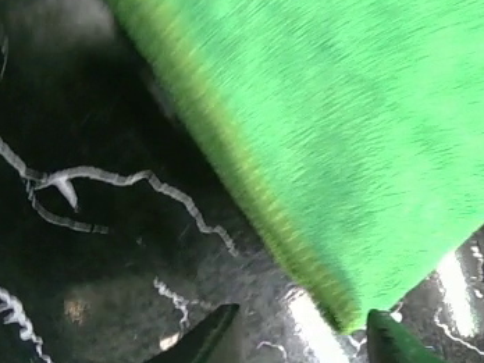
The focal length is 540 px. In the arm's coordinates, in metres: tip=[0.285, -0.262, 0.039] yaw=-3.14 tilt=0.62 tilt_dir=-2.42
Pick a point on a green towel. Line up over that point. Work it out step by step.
Green towel: at (374, 73)
Where the gripper would land: (262, 275)
Error right in the image ≈ 0.024 m
Error up in the image ≈ 0.064 m
Image right, in the arm's axes = (cos(yaw), sin(yaw)) = (cos(-3.14), sin(-3.14)) = (-1.000, -0.002)
Image up, in the arm's axes = (-sin(yaw), cos(yaw)) = (0.002, -1.000)
Move = error right × image right + error up × image up = 0.024 × (-1.000, -0.002) + 0.064 × (0.002, -1.000) = (-0.024, -0.064) m
Target = tip + move = (0.285, -0.262) + (-0.024, -0.064) = (0.261, -0.326) m
Distance to move = √((-0.024)² + (-0.064)²) = 0.068 m
Lined up to begin with (within 0.02 m)? 0.068 ≥ 0.02, so no
